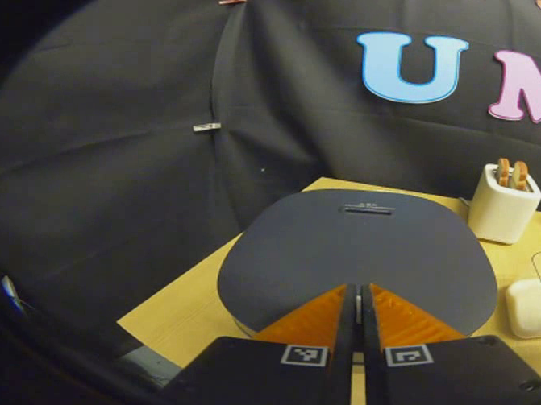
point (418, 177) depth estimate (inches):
29.9
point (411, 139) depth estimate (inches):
27.7
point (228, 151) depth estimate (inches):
41.4
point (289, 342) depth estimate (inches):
3.3
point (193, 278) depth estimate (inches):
20.5
